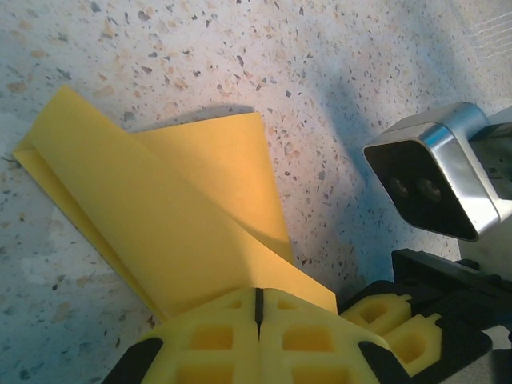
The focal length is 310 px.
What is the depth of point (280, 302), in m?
0.080
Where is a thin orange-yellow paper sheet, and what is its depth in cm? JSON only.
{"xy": [177, 204], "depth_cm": 8.0}
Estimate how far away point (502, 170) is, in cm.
9.0
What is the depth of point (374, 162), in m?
0.129
